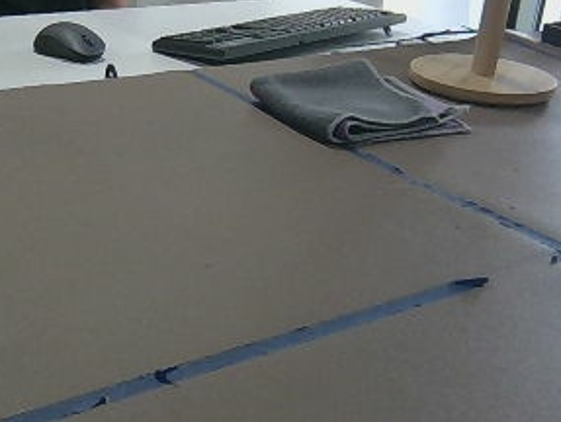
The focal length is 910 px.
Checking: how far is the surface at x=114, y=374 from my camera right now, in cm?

~37 centimeters

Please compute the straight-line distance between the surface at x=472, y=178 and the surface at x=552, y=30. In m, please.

~0.50 meters

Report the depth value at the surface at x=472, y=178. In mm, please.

~626 millimeters

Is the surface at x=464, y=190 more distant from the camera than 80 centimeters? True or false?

false

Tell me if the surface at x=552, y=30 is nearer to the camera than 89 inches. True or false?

true

